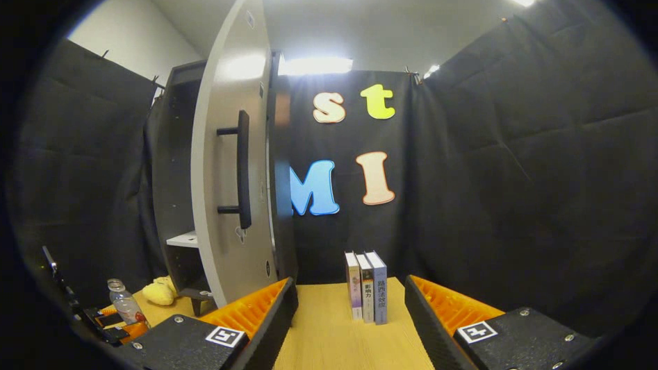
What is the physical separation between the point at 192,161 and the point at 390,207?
39.11 inches

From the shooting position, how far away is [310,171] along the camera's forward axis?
1.093 meters

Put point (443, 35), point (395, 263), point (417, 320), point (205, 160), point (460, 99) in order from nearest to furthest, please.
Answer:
1. point (417, 320)
2. point (205, 160)
3. point (460, 99)
4. point (395, 263)
5. point (443, 35)

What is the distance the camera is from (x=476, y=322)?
2.75 inches

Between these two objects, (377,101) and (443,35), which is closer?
(377,101)

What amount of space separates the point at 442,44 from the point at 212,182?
2.714 m

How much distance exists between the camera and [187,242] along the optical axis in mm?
547

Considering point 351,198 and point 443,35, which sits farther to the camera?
point 443,35

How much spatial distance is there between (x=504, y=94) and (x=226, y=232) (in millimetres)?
933

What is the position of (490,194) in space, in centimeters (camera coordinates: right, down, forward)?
(57.8, 4.0, 64.4)

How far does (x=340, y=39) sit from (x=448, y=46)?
1226 mm

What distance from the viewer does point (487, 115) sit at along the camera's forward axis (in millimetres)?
656

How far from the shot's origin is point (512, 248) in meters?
0.512

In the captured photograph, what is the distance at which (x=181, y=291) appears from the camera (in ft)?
1.717

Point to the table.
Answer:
(333, 356)

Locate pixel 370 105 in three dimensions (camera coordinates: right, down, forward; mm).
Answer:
(233, -521, 1176)

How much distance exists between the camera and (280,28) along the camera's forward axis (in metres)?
1.682

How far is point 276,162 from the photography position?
0.537 metres
